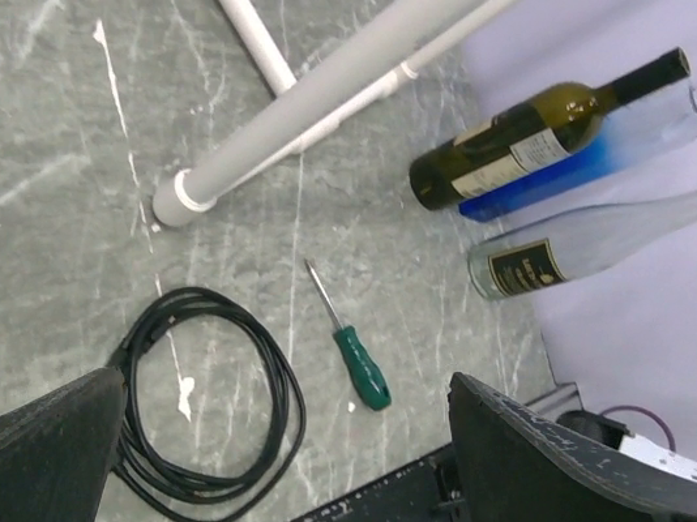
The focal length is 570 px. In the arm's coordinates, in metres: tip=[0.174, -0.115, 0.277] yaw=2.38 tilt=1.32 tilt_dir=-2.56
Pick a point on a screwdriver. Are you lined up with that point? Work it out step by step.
Screwdriver: at (364, 372)
Spot straight below the gripper: (10, 454)
Gap right in the picture ≈ 0.289 m
Gap up in the picture ≈ 0.096 m
Picture right, in the arm's axes = (cos(yaw), sin(yaw)) = (cos(2.38), sin(2.38)) = (-0.724, 0.690)
Picture up, in the arm's axes = (-sin(yaw), cos(yaw)) = (-0.690, -0.724)
Move = gap right * picture right + gap up * picture up = 0.289 * (-0.724, 0.690) + 0.096 * (-0.690, -0.724) = (-0.275, 0.130) m
Target = tip + move = (0.174, -0.115) + (-0.275, 0.130) = (-0.101, 0.015) m
Length of the move = sqrt((-0.275)^2 + 0.130^2) = 0.304 m
Lined up (within 0.02 m)? 0.304 >= 0.02, so no
